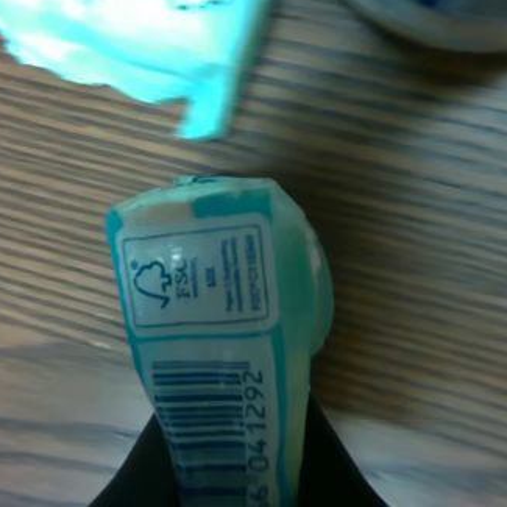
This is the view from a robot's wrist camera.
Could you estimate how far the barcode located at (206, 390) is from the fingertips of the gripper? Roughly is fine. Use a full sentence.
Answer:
Measured from the fingertips, the barcode located at (206, 390) is 0.03 m away.
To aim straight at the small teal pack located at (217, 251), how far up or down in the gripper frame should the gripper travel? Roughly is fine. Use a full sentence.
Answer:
In the eye-in-hand camera, the up/down gap between the gripper's aim and the small teal pack located at (217, 251) is 0.04 m up.
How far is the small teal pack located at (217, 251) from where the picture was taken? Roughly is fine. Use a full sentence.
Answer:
The estimated depth of the small teal pack located at (217, 251) from the camera is 0.06 m.
